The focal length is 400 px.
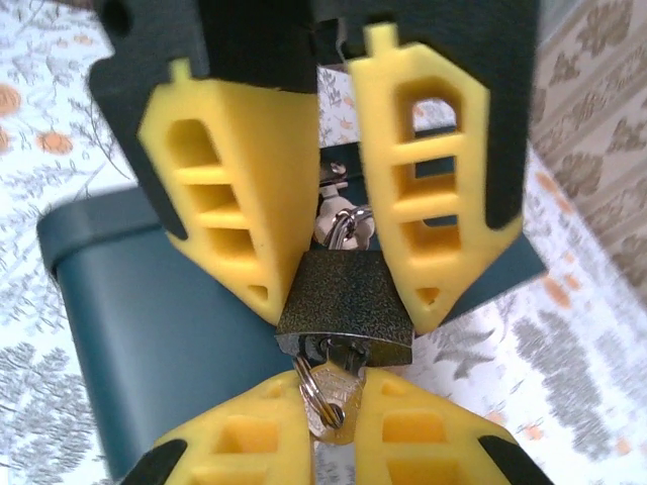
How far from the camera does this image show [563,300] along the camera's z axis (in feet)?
1.334

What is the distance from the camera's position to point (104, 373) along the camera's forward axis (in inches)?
3.77

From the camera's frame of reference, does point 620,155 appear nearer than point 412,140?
No

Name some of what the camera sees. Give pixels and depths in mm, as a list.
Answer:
- dark teal box [151,303]: 104 mm
- brass key [326,399]: 81 mm

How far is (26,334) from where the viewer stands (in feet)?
0.665

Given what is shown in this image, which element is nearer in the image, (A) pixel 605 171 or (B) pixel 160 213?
(B) pixel 160 213

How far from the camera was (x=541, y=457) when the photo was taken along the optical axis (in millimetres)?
286

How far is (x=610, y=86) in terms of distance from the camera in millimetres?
512

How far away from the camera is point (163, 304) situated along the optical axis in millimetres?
105

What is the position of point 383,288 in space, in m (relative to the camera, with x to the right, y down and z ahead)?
(0.013, 0.011, 0.090)

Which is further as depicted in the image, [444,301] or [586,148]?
[586,148]

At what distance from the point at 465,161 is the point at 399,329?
0.133 ft

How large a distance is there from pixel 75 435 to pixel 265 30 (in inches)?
8.10

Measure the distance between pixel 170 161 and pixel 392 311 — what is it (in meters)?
0.055

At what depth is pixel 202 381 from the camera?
101mm

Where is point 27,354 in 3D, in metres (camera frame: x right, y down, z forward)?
(-0.152, 0.057, 0.198)

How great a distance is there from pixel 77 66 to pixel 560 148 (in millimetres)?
603

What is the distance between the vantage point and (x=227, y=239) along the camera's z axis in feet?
0.287
